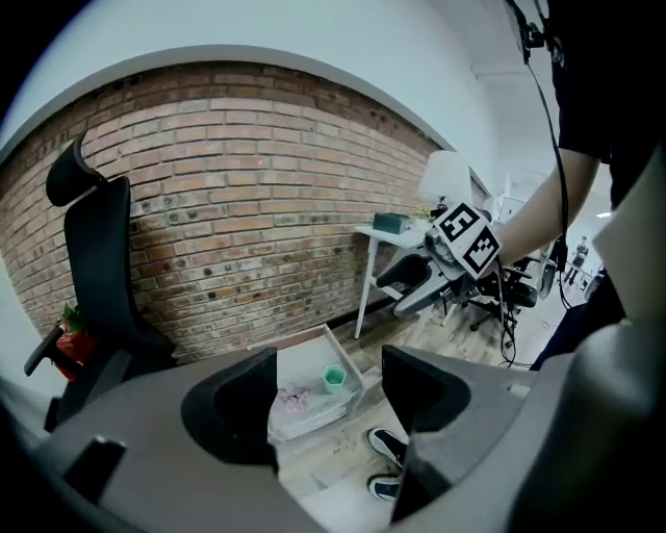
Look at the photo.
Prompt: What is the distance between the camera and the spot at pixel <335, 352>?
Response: about 58.7 centimeters

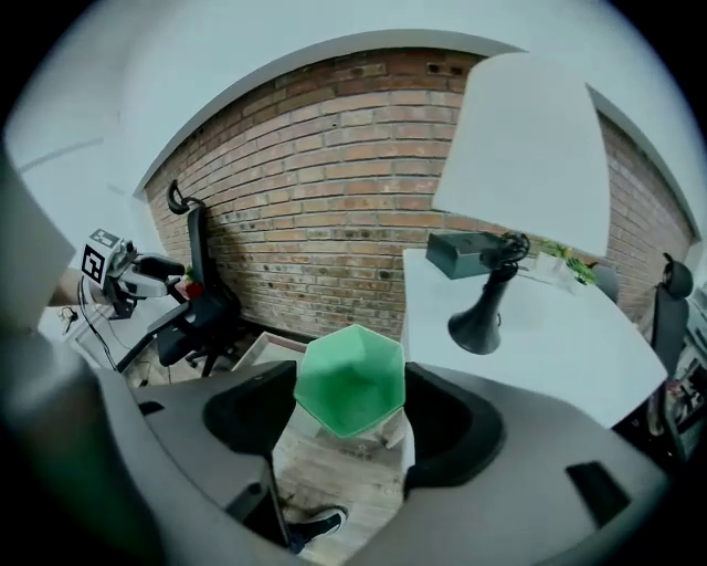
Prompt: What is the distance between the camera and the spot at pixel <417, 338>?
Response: about 26.5 centimeters

